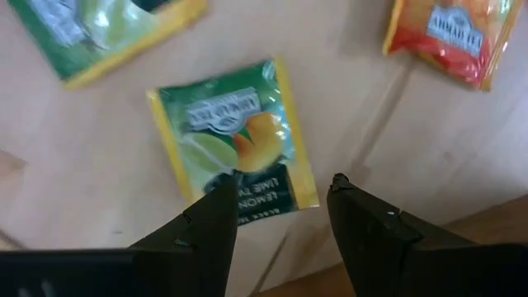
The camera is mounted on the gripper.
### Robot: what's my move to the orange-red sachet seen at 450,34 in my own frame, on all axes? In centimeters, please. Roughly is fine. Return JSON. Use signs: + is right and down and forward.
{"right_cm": 7, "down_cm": -6, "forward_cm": 3}

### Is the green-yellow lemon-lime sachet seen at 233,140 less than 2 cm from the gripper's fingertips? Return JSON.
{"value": false}

